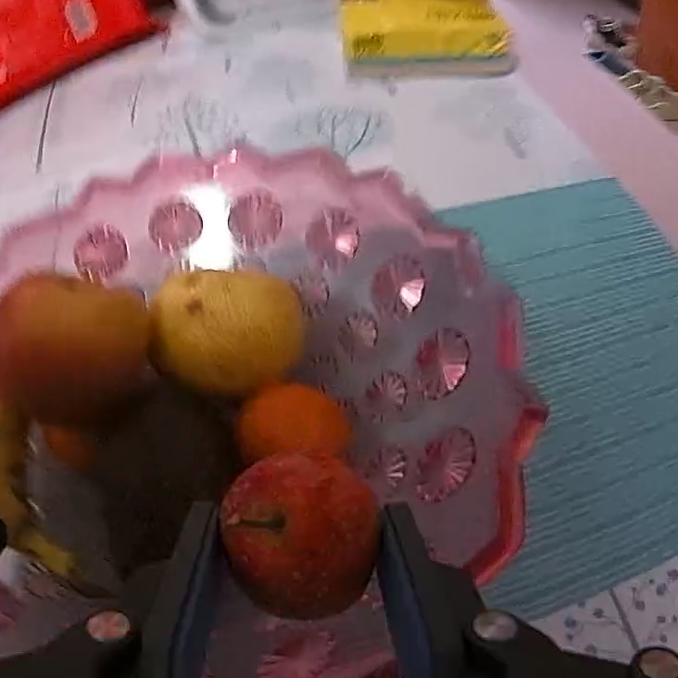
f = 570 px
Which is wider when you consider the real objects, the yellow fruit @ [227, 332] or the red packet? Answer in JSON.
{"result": "red packet"}

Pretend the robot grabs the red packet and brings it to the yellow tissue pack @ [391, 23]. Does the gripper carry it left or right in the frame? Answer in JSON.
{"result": "right"}

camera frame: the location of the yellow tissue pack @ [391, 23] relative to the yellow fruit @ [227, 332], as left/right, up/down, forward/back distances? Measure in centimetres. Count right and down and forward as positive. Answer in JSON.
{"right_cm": 9.9, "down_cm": -25.7, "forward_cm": 17.0}

